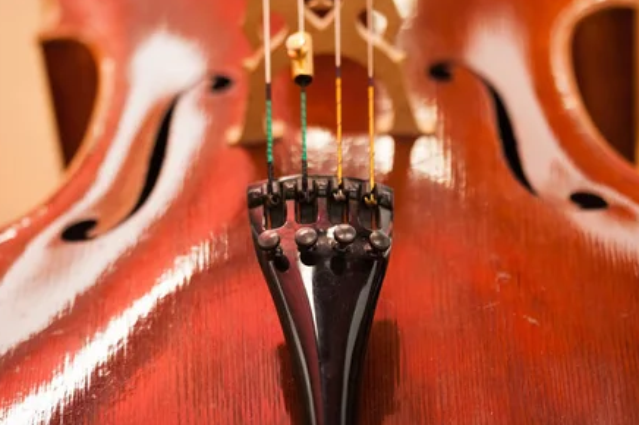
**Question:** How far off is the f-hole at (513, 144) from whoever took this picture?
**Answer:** That's 569 millimeters.

